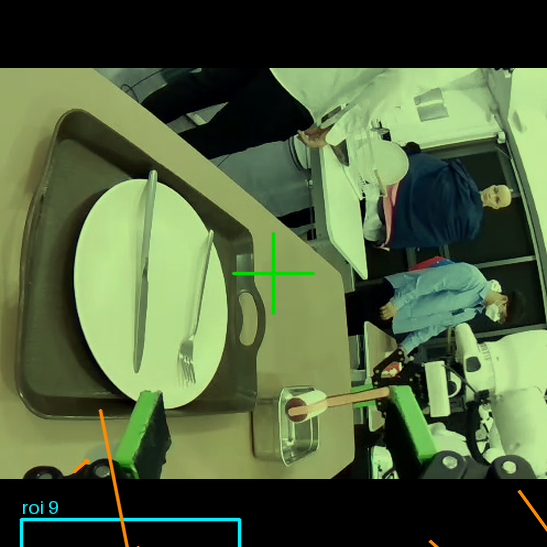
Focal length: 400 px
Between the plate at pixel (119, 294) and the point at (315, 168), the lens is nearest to the plate at pixel (119, 294).
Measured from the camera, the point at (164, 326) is 0.439 meters away.
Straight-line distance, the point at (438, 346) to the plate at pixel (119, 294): 4.927 meters.
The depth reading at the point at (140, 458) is 0.102 meters.
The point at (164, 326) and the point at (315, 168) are 1.122 meters apart.
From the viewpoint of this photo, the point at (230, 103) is 1.217 meters away.
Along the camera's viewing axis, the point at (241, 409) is 0.540 meters out.
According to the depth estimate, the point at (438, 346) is 4.682 meters from the camera.
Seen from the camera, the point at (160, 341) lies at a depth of 0.428 meters.
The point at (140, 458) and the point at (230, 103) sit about 1.273 meters from each other.
